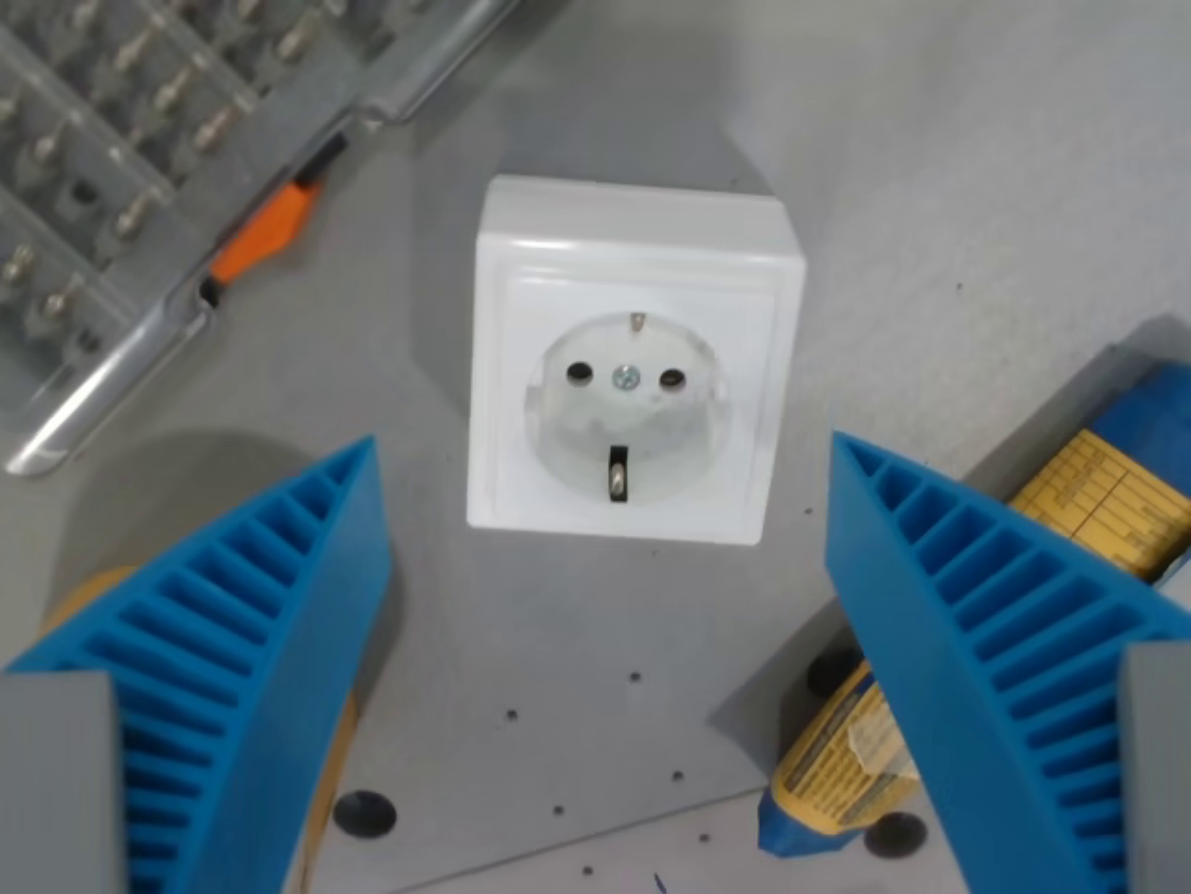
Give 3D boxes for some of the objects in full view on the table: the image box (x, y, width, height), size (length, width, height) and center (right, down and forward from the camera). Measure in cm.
1. white power socket: [467, 177, 339, 367]; [6.0, 6.0, 5.1]; [0.6, -2.0, 23.6] cm

